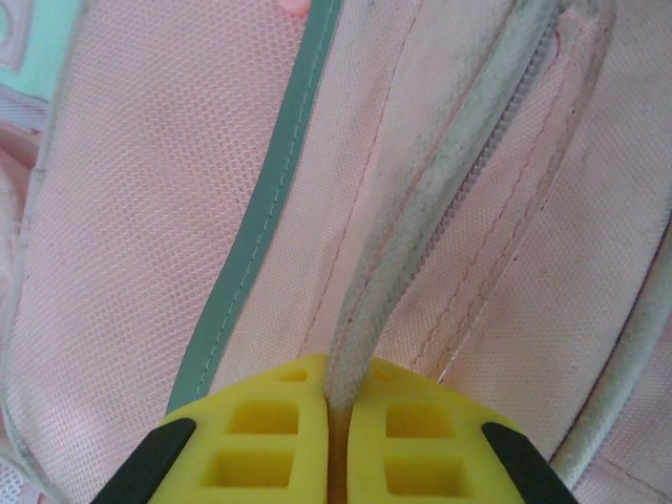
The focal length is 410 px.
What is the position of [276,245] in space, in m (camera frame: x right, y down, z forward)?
(-0.016, -0.001, 0.113)

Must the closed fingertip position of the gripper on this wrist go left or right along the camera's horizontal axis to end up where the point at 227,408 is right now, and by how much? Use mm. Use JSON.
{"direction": "left", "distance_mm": 19}

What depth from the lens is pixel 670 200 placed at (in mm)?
89

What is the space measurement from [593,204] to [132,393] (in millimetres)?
136

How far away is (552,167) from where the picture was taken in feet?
0.31

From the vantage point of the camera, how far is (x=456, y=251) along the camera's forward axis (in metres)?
0.10

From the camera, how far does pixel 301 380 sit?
3.09 inches

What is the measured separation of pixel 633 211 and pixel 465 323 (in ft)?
0.15

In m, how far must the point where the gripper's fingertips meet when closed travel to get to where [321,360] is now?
0.01

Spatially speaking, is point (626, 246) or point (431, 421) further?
point (626, 246)

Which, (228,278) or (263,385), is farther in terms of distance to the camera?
(228,278)

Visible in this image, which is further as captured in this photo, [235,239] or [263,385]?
[235,239]

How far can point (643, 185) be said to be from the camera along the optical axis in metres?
0.09

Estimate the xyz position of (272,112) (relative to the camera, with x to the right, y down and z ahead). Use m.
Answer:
(-0.017, -0.037, 0.110)

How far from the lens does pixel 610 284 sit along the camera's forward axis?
9.2 cm

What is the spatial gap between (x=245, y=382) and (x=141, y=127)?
0.08 meters

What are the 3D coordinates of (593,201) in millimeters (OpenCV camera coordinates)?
(60, -11, 94)

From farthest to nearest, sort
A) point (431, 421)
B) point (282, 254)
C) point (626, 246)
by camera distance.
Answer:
point (282, 254)
point (626, 246)
point (431, 421)

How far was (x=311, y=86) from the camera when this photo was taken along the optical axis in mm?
107

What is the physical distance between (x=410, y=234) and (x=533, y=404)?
0.180ft

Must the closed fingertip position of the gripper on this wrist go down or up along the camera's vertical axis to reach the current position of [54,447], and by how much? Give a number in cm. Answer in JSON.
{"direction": "down", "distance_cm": 3.5}

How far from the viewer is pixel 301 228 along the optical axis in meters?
0.11

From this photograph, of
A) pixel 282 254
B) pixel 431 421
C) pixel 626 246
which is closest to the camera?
pixel 431 421

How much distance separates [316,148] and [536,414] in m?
0.08

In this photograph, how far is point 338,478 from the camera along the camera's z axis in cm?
6.8

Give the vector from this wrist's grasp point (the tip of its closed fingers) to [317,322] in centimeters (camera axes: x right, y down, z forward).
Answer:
(-0.5, -1.1, 1.3)
